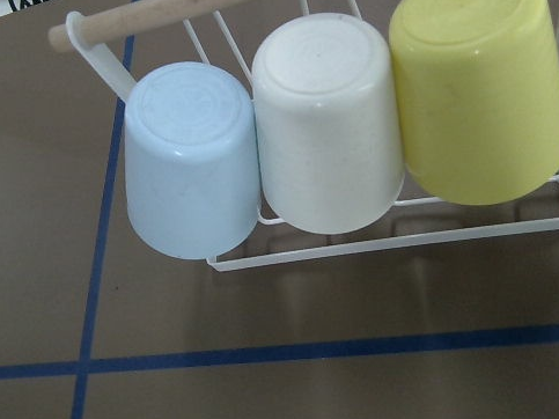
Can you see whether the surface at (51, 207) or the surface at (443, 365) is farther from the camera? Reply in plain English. Given the surface at (51, 207) and the surface at (443, 365), the farther one from the lens is the surface at (51, 207).
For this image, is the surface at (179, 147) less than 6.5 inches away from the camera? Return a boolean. False
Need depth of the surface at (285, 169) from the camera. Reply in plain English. The surface at (285, 169) sits 9.3 inches from the camera.
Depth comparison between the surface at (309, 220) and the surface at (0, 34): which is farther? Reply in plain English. Of the surface at (309, 220) and the surface at (0, 34), the more remote from the camera is the surface at (0, 34).
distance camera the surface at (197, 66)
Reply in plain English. From the viewpoint of this photo, the surface at (197, 66) is 9.7 inches away.
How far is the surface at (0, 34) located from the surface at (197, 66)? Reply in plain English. The vector from the surface at (0, 34) to the surface at (197, 66) has a length of 17.9 inches.
